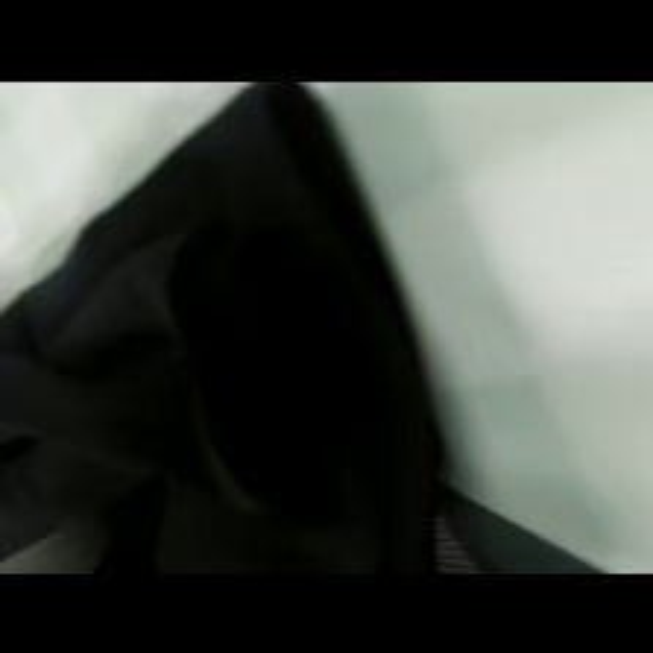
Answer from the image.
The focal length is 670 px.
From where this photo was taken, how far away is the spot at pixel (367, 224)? 15.3 cm
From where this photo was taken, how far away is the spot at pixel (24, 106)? 23.4 cm
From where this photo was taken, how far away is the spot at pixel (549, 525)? 14.4 cm
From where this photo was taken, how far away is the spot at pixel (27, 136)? 24.0 cm
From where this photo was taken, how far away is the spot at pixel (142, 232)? 19.6 cm
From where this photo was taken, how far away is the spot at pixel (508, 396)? 14.1 cm
